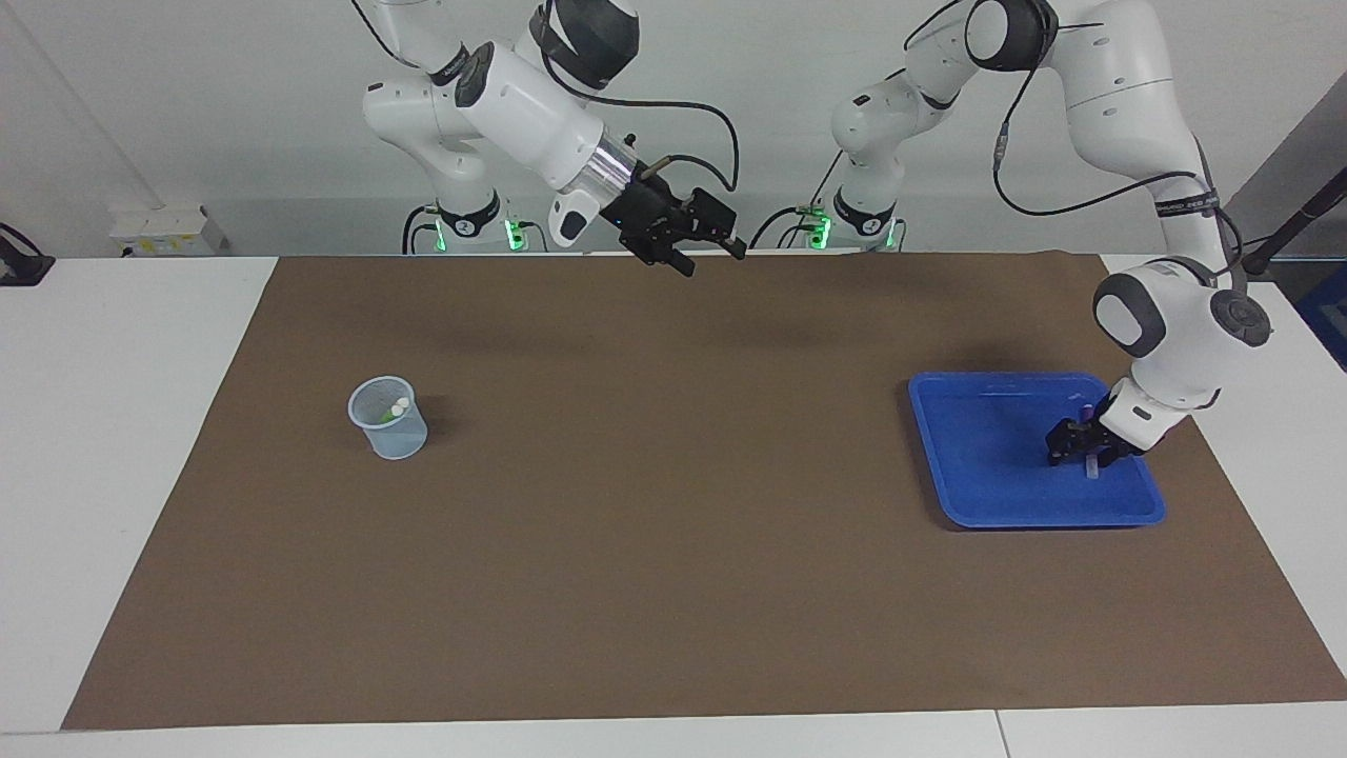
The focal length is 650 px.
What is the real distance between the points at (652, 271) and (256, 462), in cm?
71.7
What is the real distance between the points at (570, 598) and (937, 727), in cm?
47.9
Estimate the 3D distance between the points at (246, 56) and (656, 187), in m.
1.405
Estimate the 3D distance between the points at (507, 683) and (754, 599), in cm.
33.2
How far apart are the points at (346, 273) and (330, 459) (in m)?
0.401
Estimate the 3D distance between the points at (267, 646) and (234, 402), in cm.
41.1
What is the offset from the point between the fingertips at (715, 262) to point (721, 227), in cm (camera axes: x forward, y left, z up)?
-8.8, -0.1, 2.2
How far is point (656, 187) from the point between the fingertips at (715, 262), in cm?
14.1
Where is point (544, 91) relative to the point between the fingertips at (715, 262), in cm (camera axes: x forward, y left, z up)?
-19.0, 17.4, 12.8
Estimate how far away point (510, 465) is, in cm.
97.6
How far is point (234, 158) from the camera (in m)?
1.741
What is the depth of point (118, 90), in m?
1.567
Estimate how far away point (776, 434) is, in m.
1.018
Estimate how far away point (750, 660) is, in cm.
82.4
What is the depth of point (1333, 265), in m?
2.438
